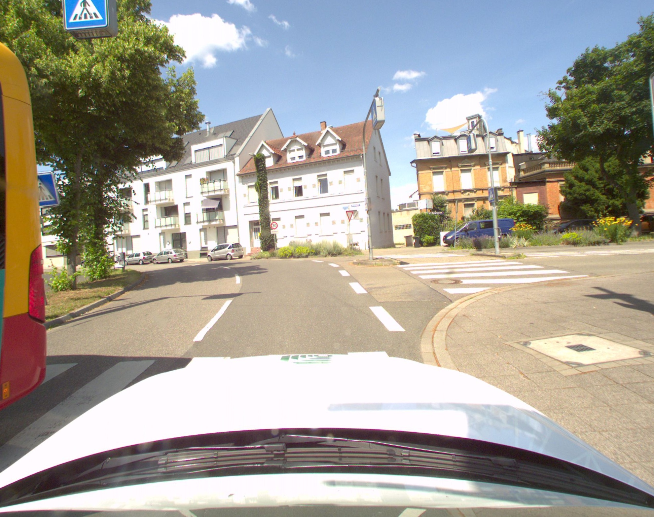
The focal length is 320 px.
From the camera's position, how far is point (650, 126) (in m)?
4.16

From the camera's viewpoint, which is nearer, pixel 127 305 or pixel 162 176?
pixel 127 305

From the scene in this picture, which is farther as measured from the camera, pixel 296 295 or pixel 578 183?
pixel 578 183

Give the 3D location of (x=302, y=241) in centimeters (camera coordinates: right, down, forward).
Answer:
(-195, -134, 2466)

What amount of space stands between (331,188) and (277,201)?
5.83 meters

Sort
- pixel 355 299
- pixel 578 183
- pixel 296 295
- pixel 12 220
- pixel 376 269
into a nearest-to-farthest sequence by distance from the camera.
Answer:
pixel 12 220
pixel 355 299
pixel 296 295
pixel 376 269
pixel 578 183

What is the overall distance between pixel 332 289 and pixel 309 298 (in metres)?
1.12

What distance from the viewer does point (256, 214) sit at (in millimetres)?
32083

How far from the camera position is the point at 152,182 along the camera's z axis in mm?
36545

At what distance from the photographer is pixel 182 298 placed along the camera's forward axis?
8.02 meters

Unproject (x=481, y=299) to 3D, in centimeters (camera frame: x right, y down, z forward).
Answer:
(307, 79, 681)

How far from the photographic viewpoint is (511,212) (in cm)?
2715

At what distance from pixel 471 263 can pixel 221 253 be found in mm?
23079

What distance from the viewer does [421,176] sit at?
3050 centimetres

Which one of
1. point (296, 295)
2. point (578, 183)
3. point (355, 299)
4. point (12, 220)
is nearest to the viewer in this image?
point (12, 220)

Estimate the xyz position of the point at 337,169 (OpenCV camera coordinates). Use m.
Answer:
(0.89, -8.03, 28.99)

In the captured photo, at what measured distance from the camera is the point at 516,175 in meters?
35.3

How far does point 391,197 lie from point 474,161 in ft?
34.1

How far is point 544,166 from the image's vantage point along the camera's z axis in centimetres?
3099

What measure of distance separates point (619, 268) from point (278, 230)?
20117mm

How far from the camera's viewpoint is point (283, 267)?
48.9ft

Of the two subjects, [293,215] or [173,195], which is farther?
[173,195]

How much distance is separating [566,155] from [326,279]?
20.0m
